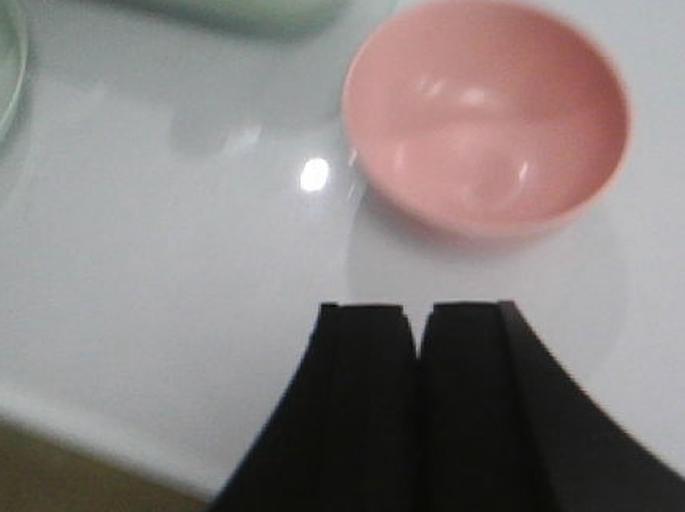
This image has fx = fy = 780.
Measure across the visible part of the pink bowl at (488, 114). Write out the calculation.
Physical span ≈ 13.2 cm
Edge pixels: (345, 116), (628, 116)
Span in pixels = 628 - 345 = 283 px
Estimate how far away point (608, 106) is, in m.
0.374
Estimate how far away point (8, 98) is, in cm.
40.6
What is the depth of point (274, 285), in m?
0.366
